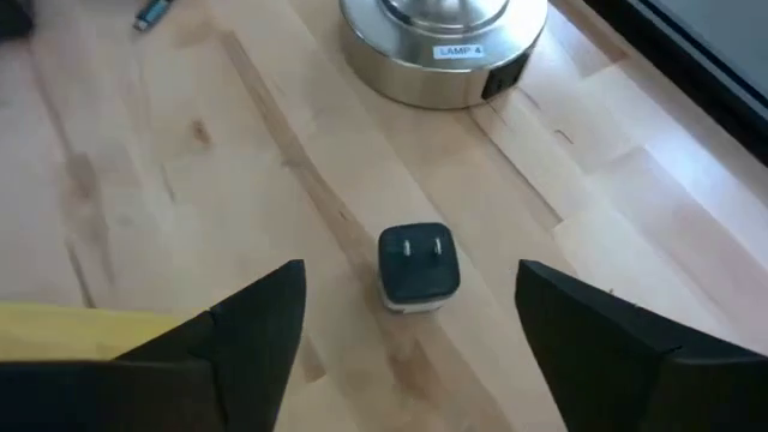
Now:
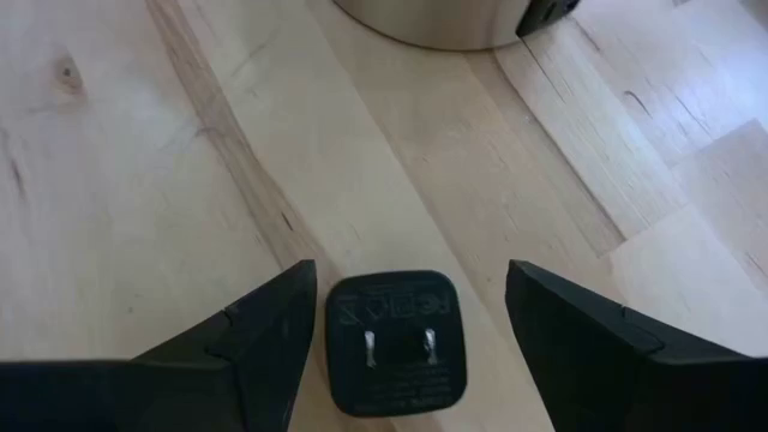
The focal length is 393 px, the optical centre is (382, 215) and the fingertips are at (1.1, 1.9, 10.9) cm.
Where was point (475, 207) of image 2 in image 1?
[464, 202]
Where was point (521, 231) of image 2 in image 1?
[494, 215]
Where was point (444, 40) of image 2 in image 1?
[436, 103]
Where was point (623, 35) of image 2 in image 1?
[552, 96]
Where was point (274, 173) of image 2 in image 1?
[332, 186]
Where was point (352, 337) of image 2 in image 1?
[394, 257]
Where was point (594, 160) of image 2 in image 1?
[539, 173]
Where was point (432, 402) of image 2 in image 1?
[441, 290]
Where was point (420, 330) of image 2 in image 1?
[433, 250]
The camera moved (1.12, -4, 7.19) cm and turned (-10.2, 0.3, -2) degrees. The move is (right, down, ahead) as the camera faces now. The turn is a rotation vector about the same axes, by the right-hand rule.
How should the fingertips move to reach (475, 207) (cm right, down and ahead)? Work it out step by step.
In image 1: (464, 202)
Lens distortion: small
Without the rotation = (464, 202) rotated by (10.2, -0.3, 2) degrees = (465, 134)
Disparity in y = 134 − 207 = -73 px
Pixels from centre = 134 − 215 = -81 px
Depth = (focal length × move down − pixels from centre × move ahead) ÷ disparity = (393 × (-4) − (-81) × 7.19) ÷ (-73) = (-1572 − (-582.39)) ÷ (-73) = -989.61 ÷ (-73) = 13.6 cm
Right of the camera = (x − centre x) × depth ÷ focal length = (475 − 382) × 13.6 ÷ 393 = 3.2 cm
Down from the camera = (y − centre y) × depth ÷ focal length = (207 − 215) × 13.6 ÷ 393 = -0.3 cm
From the fingertips = (right, down, depth) − fingertips = (3.2, -0.3, 13.6) − (1.1, 1.9, 10.9) = (2.1, -2.2, 2.7) cm
Between the fingers? no
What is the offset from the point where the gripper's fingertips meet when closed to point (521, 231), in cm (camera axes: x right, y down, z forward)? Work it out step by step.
In image 1: (494, 215)
Lens distortion: small
Without the rotation = (494, 215) rotated by (10.2, -0.3, 2) degrees = (495, 148)
Disparity in y = 148 − 231 = -83 px
Pixels from centre = 148 − 215 = -67 px
Depth = (focal length × move down − pixels from centre × move ahead) ÷ disparity = (393 × (-4) − (-67) × 7.19) ÷ (-83) = (-1572 − (-481.73)) ÷ (-83) = -1090.27 ÷ (-83) = 13.1 cm
Right of the camera = (x − centre x) × depth ÷ focal length = (521 − 382) × 13.1 ÷ 393 = 4.6 cm
Down from the camera = (y − centre y) × depth ÷ focal length = (231 − 215) × 13.1 ÷ 393 = 0.5 cm
From the fingertips = (right, down, depth) − fingertips = (4.6, 0.5, 13.1) − (1.1, 1.9, 10.9) = (3.5, -1.4, 2.2) cm
Between the fingers? no
